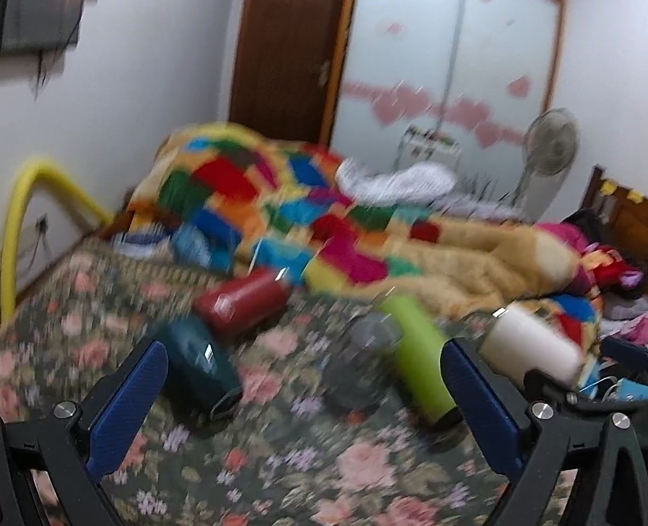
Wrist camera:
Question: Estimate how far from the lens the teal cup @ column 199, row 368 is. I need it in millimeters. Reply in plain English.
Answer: From where the picture was taken, the teal cup @ column 199, row 368 is about 258 millimeters away.

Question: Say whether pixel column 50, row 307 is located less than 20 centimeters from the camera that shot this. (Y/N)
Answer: N.

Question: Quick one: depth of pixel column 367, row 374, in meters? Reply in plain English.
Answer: The camera is separated from pixel column 367, row 374 by 0.297 meters.

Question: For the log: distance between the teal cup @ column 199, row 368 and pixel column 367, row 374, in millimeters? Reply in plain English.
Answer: Measured in 3D, the distance from the teal cup @ column 199, row 368 to pixel column 367, row 374 is 154 millimeters.

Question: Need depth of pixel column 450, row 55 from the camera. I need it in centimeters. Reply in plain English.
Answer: In camera coordinates, pixel column 450, row 55 has a depth of 170.2 centimeters.

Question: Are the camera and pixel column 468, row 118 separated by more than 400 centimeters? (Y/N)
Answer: N.

